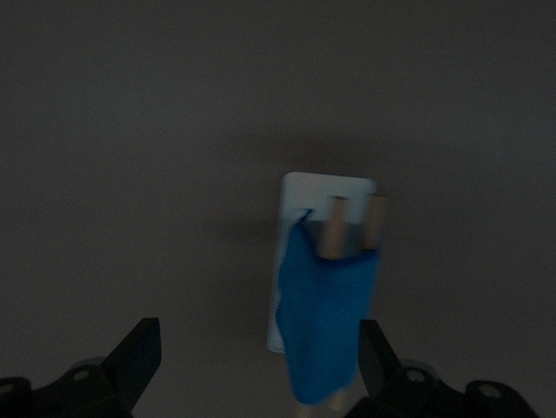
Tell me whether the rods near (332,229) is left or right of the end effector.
Right.

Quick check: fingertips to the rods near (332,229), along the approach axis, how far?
12.6 cm.

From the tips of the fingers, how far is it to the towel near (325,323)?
15.5 cm.

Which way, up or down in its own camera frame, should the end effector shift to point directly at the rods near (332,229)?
Up.

